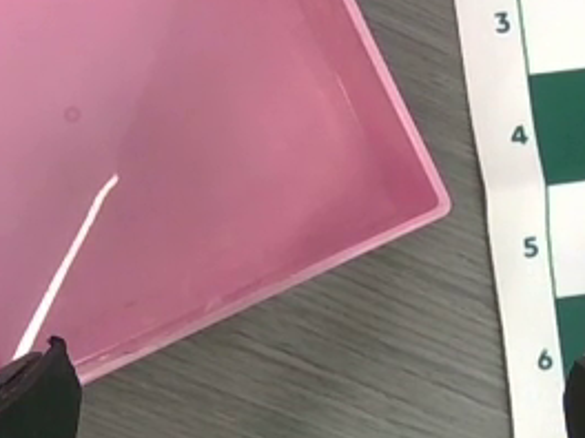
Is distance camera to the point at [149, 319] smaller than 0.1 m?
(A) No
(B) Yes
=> A
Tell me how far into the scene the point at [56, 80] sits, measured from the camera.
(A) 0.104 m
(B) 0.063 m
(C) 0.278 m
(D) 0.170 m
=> C
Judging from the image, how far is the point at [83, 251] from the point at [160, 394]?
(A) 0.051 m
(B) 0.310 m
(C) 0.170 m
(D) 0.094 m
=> A
